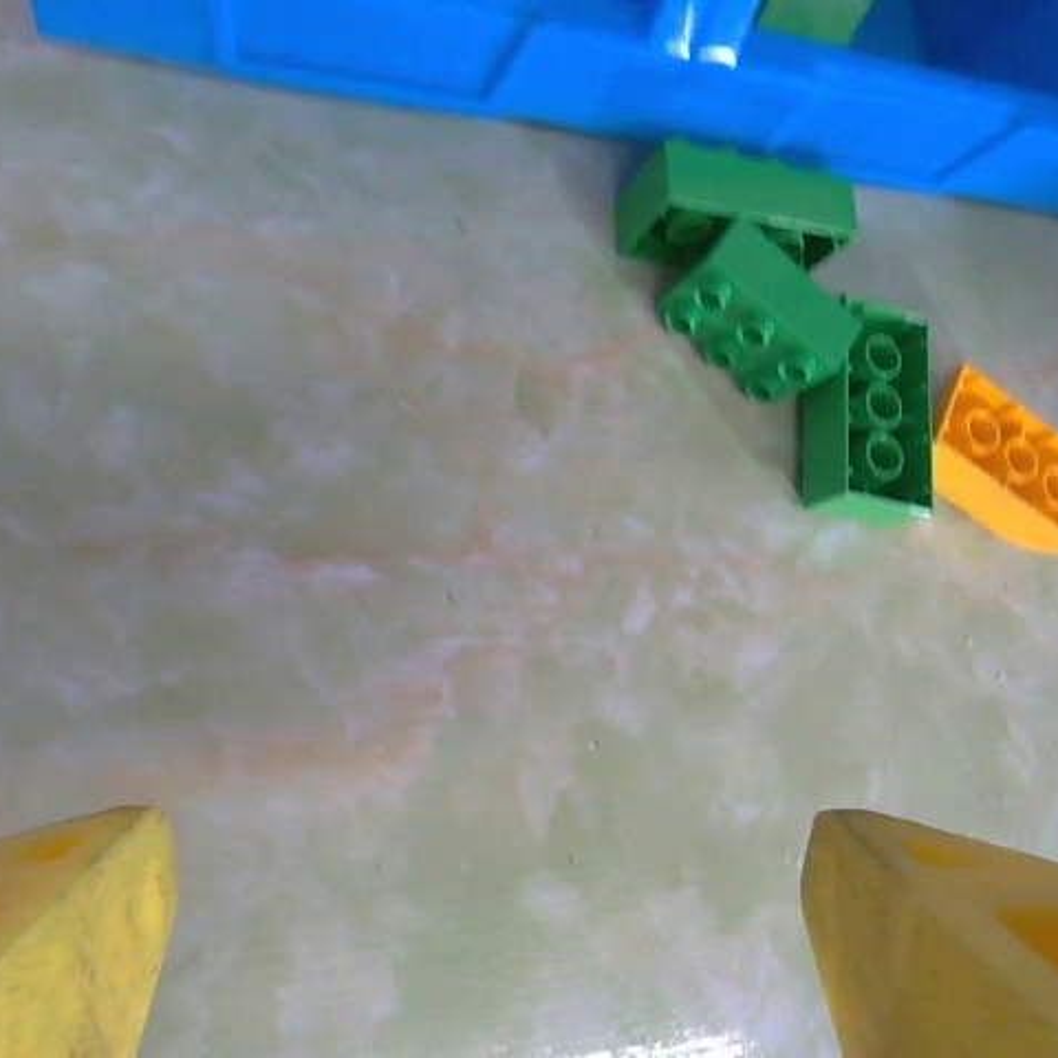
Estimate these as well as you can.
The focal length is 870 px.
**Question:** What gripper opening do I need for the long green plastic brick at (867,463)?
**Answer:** 3.8 cm wide.

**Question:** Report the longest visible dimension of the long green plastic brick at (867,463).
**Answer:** About 6.7 cm, I think.

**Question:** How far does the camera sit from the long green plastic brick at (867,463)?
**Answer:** I'd say 25.0 cm.

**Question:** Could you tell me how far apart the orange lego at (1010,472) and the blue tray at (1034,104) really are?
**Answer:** Somewhere around 10.8 cm.

